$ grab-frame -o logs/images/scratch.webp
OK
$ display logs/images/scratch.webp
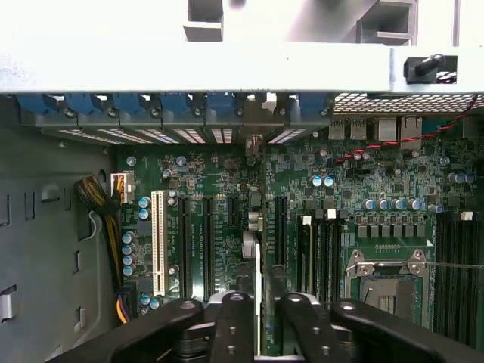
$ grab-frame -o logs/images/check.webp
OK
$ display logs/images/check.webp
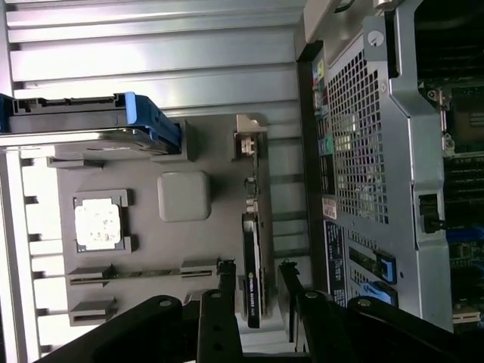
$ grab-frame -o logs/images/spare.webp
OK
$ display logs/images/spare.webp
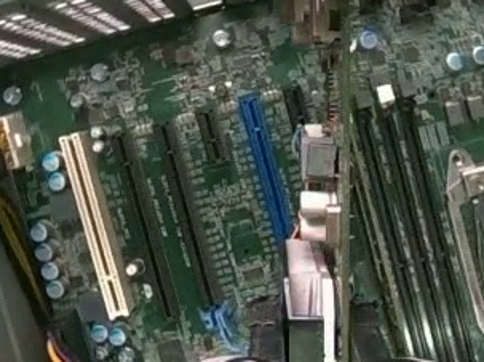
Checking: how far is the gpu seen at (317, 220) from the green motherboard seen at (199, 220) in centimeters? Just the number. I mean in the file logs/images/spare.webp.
14.9
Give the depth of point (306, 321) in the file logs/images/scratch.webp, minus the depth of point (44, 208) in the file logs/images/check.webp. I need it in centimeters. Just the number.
-21.9
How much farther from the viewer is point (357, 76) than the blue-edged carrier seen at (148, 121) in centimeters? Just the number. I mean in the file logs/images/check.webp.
4.3
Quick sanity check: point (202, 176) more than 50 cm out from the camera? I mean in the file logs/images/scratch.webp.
No
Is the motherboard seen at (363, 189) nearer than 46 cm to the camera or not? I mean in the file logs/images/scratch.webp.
Yes
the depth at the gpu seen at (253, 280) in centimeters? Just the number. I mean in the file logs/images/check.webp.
23.6
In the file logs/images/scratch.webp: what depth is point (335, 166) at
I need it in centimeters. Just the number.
25.6
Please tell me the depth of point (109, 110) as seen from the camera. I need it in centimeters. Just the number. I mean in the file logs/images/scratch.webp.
13.9
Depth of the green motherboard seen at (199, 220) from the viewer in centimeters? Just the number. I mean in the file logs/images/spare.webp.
29.6
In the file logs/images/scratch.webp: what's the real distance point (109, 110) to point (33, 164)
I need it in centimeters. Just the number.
5.3
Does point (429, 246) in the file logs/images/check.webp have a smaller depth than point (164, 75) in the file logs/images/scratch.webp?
No
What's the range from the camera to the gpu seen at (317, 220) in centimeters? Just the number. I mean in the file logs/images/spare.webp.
15.2
